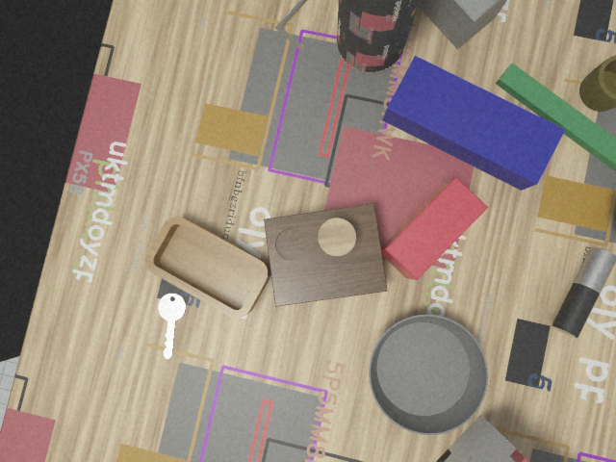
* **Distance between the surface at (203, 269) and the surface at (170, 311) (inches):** 1.6 in
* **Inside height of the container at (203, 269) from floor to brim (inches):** 0.6 in
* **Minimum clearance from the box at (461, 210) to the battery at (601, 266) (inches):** 3.5 in
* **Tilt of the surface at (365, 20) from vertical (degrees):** 0°
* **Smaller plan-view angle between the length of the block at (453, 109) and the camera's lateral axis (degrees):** 28°
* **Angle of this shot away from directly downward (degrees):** 5°
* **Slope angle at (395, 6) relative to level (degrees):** 90°
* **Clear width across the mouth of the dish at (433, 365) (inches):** 3.2 in
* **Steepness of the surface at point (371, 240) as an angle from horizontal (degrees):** 0°
